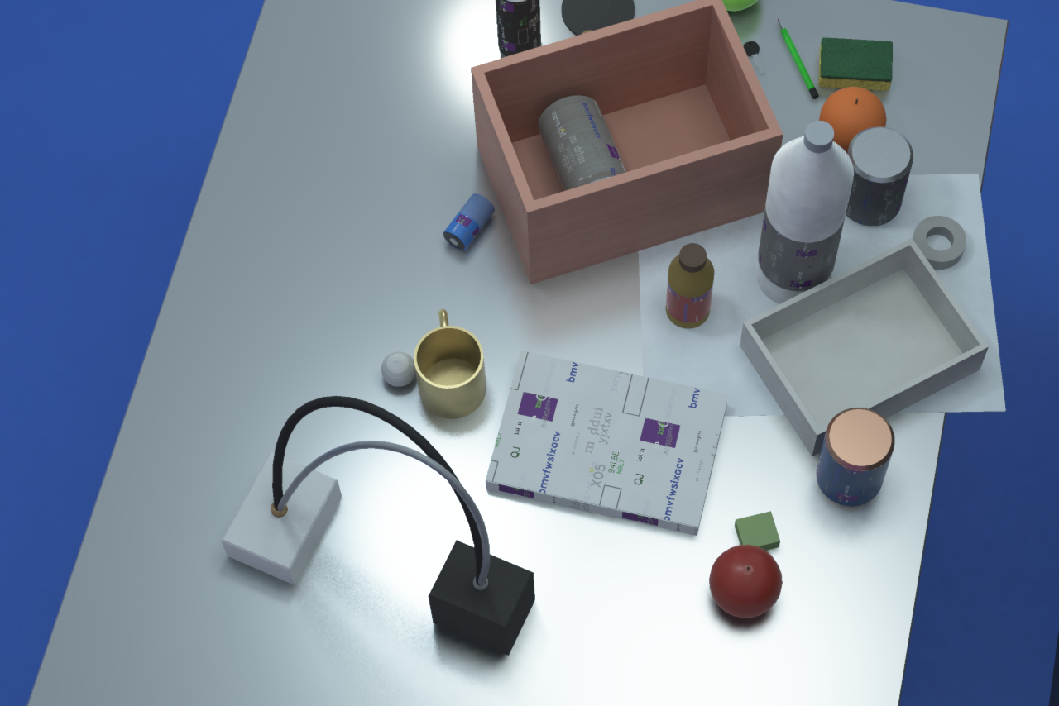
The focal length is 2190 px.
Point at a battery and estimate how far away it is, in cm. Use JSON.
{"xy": [468, 221], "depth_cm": 254.6}
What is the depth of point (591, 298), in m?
2.535
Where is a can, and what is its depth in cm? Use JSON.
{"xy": [878, 175], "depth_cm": 247.1}
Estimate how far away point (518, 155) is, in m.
2.617
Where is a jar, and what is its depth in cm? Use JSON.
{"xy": [579, 142], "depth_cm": 251.6}
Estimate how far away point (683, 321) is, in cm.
250.1
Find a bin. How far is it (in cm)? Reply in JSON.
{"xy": [863, 342], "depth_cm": 249.9}
